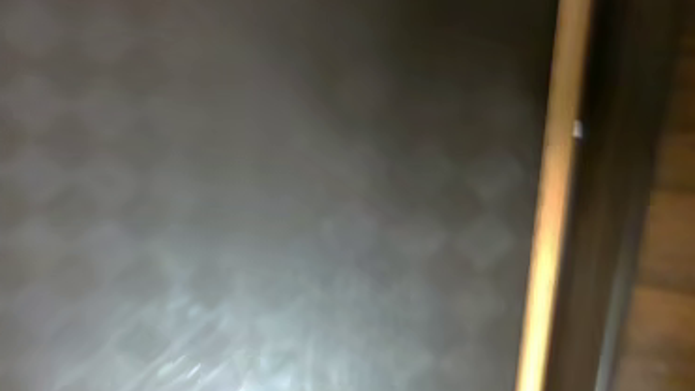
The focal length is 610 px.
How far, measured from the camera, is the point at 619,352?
162mm

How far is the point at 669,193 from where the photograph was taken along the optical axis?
0.154 m

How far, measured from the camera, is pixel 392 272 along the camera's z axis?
0.160 meters

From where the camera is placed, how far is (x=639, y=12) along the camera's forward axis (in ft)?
0.481

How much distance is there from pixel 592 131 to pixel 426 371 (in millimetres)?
78

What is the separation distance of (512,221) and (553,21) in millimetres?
51

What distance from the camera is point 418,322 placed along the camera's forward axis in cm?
16.1

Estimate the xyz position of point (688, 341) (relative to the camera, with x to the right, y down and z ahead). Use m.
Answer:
(0.097, 0.041, 0.161)

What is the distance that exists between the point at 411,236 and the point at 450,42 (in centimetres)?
5.0

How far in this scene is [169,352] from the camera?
0.545 feet

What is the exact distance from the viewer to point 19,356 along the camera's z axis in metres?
0.168

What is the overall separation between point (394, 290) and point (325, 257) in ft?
0.067

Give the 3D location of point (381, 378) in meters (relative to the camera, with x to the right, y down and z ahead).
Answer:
(0.010, 0.051, 0.165)

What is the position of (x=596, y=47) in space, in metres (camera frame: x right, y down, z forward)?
(0.062, -0.037, 0.148)

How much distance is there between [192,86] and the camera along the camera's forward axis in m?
0.155

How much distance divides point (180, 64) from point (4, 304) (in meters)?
0.079

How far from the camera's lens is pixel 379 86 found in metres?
0.152
